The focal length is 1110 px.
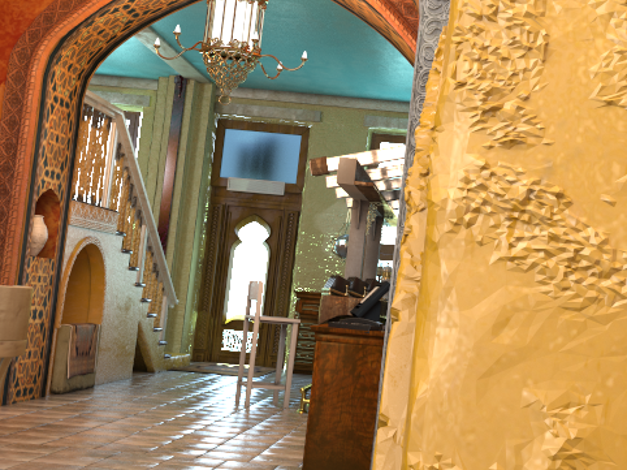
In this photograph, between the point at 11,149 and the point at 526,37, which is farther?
the point at 11,149

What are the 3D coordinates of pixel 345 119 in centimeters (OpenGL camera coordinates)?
(52, 187, -1801)

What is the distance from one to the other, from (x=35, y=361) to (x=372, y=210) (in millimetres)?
4527

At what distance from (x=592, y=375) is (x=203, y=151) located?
1717 cm

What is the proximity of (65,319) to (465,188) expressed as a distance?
12.3 metres

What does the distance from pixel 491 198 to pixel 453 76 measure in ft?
0.38

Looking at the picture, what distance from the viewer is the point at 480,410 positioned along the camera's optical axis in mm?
947

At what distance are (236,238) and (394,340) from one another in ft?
56.9

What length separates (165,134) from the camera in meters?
17.8

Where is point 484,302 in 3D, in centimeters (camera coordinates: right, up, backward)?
(15, -6, -95)

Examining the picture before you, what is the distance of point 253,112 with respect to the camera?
18167mm

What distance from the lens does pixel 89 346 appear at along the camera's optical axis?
12.3 m

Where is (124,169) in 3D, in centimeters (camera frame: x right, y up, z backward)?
(-220, 77, -1362)

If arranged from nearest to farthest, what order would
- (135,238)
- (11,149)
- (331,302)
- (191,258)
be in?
(11,149)
(331,302)
(135,238)
(191,258)

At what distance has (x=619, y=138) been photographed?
946 mm

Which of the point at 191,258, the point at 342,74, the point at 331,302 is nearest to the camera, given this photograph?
the point at 331,302

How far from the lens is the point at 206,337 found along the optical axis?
18.2 m

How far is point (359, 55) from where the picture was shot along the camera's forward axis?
48.6ft

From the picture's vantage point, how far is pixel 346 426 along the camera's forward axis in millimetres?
6822

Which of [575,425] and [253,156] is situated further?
[253,156]

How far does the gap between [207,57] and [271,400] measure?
4.71 metres

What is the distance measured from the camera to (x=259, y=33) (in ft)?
30.6

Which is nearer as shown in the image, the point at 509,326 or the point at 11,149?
the point at 509,326
